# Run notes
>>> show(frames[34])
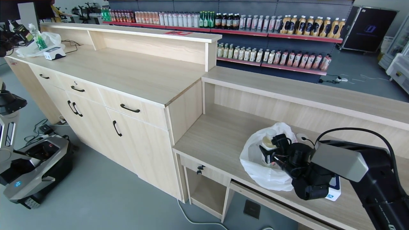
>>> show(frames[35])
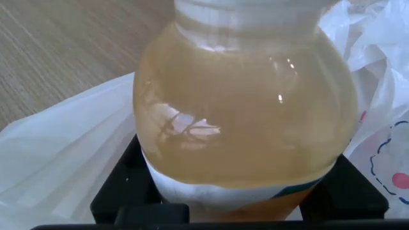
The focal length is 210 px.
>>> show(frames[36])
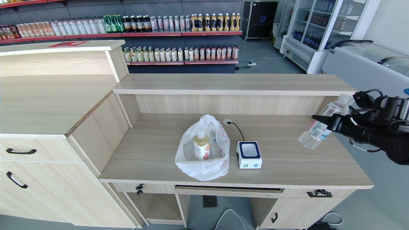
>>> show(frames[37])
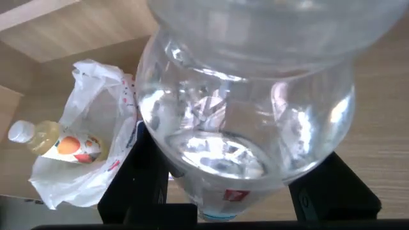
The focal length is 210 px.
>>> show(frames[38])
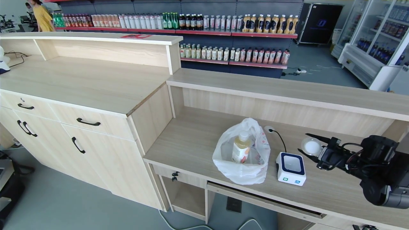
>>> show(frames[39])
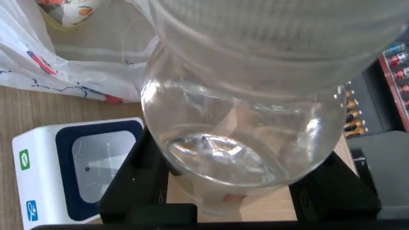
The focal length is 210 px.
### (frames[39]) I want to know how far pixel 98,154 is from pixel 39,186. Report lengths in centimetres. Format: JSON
{"estimate_cm": 5.1}

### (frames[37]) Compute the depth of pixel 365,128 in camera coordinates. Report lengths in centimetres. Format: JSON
{"estimate_cm": 33.0}

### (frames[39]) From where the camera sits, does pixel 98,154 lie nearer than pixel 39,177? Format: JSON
{"estimate": false}

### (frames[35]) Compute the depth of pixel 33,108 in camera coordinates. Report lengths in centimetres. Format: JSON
{"estimate_cm": 20.4}

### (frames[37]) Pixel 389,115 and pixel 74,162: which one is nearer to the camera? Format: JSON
{"estimate": "pixel 389,115"}

